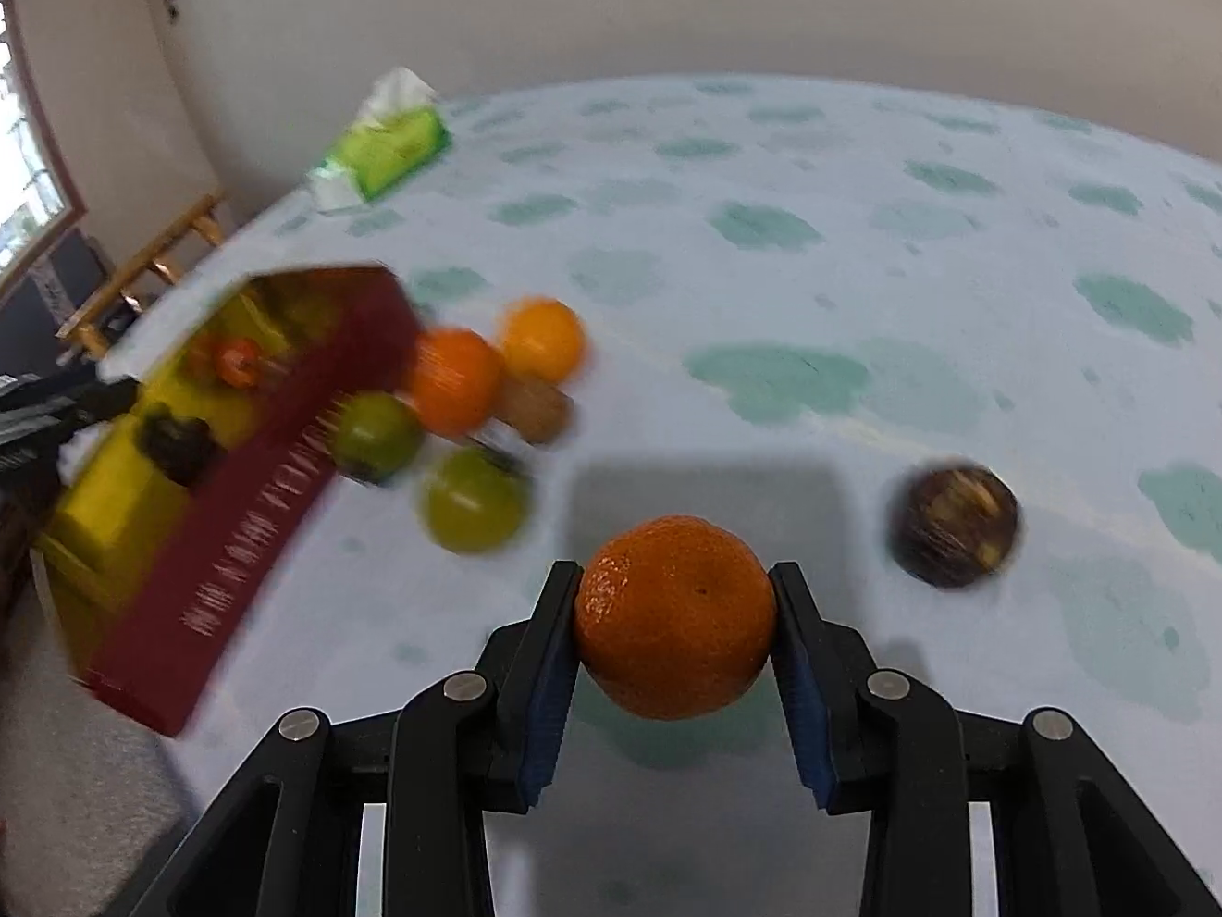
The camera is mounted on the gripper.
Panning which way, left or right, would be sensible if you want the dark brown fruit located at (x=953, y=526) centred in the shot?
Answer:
Right
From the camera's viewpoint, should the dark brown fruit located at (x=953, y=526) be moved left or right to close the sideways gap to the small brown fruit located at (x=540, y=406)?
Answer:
Left
